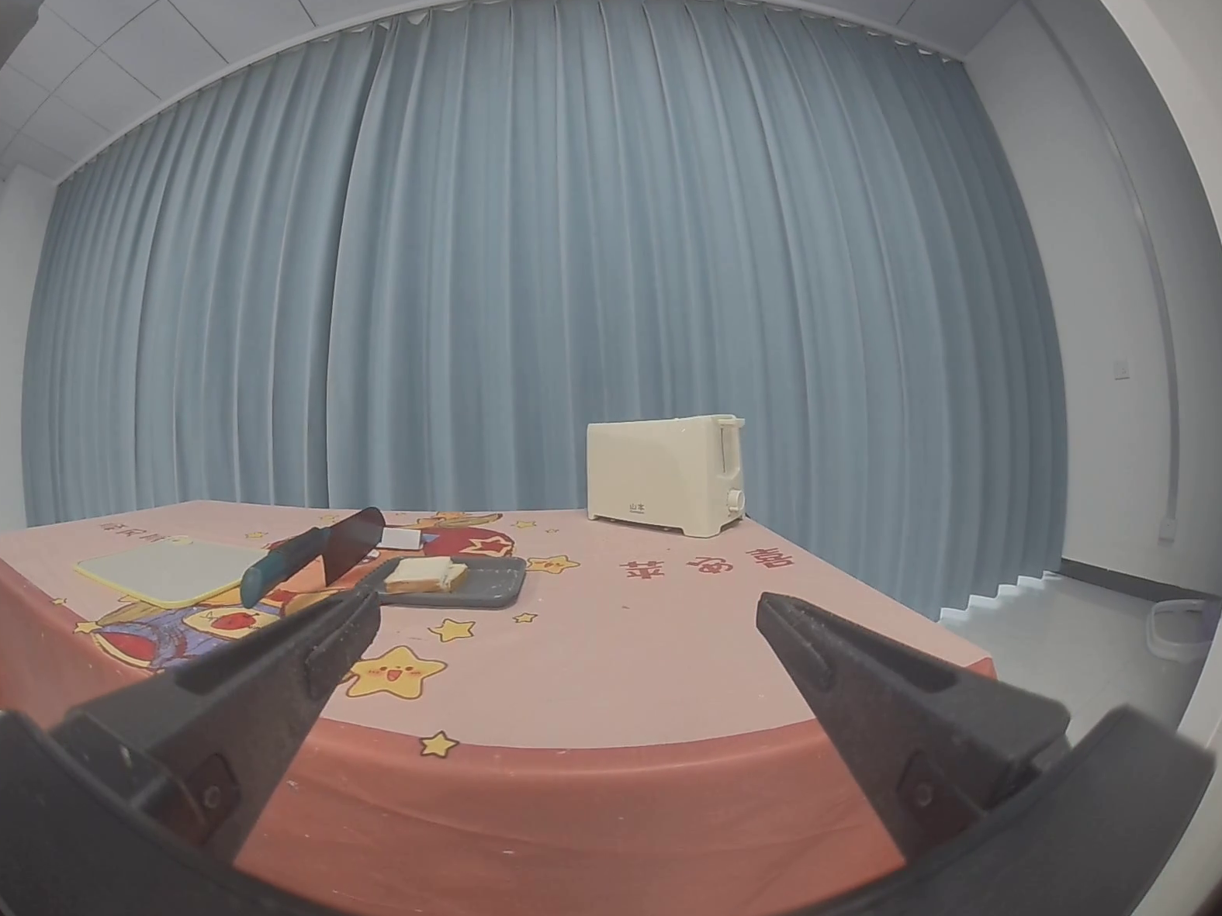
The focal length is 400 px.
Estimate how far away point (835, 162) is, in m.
1.25
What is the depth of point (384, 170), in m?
1.33
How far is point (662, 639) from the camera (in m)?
0.26
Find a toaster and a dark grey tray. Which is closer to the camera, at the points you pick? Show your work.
Toaster: pixel (652, 471), depth ≈ 56.0 cm
Dark grey tray: pixel (481, 596), depth ≈ 33.2 cm
Depths: 33.2 < 56.0
Answer: dark grey tray
